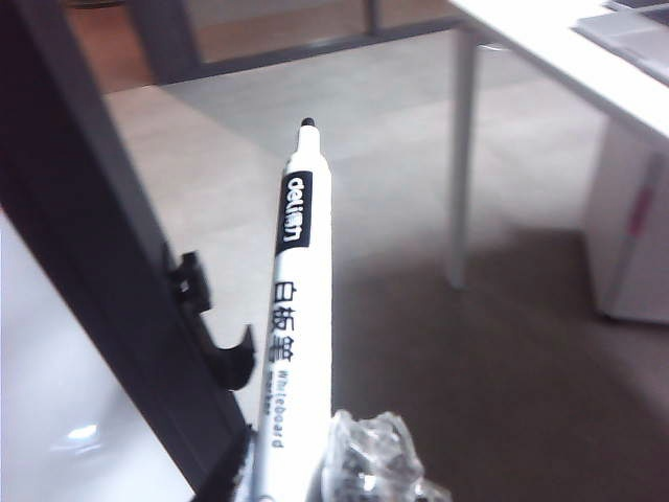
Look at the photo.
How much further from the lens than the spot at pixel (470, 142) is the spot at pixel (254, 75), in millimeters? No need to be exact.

I'd say 1726 mm.

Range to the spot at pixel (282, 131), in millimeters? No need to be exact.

Around 2255 mm.

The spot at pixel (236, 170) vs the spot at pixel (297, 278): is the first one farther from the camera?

yes

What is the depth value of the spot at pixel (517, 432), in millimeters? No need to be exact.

Estimated at 1060 mm.

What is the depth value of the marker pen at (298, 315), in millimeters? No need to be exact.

Approximately 100 mm.

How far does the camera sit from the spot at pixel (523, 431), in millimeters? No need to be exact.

Roughly 1060 mm.

